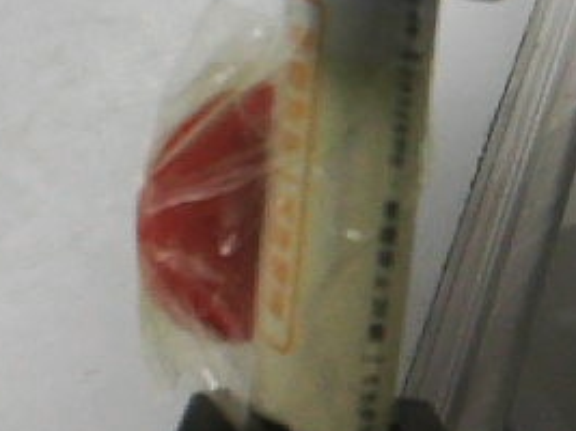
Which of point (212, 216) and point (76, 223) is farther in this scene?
point (76, 223)

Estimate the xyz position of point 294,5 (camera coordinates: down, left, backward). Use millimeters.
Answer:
(-19, -1, -94)

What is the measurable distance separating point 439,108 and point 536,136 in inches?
0.91

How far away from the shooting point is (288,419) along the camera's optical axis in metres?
0.102

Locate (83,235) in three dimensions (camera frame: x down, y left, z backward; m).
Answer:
(0.004, 0.039, -0.206)

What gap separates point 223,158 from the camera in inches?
4.36

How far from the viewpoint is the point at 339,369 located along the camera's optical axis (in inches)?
3.97

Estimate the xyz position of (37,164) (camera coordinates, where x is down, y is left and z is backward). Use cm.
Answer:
(-1.0, 4.9, -20.9)

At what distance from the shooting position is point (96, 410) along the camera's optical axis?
193 millimetres

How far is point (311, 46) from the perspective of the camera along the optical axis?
0.093 m

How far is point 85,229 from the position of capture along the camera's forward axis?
20.7cm

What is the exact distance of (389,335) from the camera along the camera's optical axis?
10.2 cm

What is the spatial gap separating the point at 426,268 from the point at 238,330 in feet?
0.400

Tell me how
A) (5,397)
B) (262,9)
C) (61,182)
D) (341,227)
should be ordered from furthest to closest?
(262,9) → (61,182) → (5,397) → (341,227)

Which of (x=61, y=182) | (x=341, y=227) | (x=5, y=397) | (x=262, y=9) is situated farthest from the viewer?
(x=262, y=9)

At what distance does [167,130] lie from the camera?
0.382ft

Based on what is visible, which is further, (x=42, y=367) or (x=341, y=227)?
(x=42, y=367)

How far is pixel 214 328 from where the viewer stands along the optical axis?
0.110m

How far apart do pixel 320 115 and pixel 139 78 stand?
13.5 cm

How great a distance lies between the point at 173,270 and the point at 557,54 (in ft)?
0.564

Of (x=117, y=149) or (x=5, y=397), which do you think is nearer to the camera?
(x=5, y=397)

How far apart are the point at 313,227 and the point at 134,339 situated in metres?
0.109

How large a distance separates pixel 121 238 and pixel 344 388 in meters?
0.114
